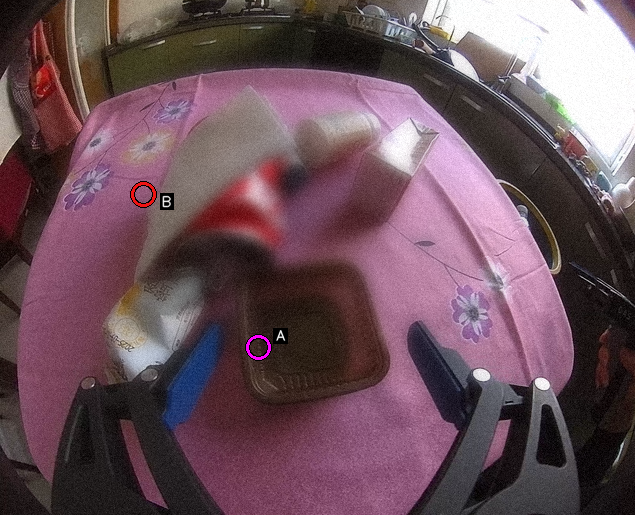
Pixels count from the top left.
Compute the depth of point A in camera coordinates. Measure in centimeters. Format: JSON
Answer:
{"answer_cm": 12.8}
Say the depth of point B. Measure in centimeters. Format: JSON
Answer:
{"answer_cm": 17.4}
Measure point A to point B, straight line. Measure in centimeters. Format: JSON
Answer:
{"answer_cm": 17.0}
